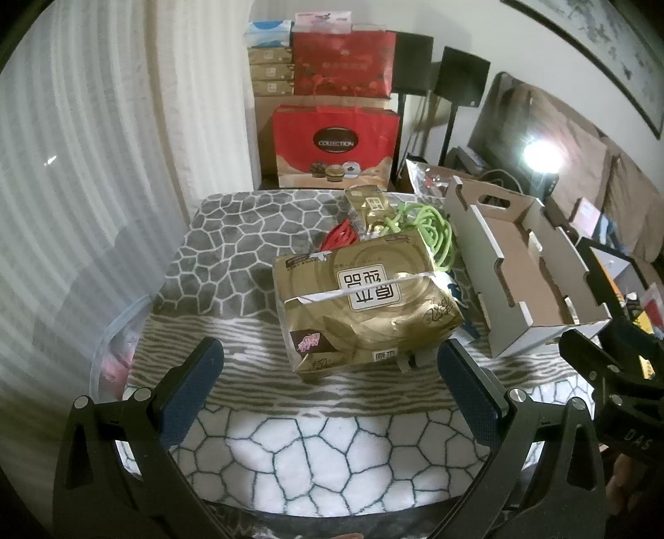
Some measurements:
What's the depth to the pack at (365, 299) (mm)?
The depth is 174 millimeters.
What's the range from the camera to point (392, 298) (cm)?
17.2 centimeters, roughly.
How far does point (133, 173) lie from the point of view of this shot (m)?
About 0.294 meters.
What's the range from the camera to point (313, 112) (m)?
Estimated at 0.549 meters.
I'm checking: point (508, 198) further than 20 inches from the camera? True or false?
false
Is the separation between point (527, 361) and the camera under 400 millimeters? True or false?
true
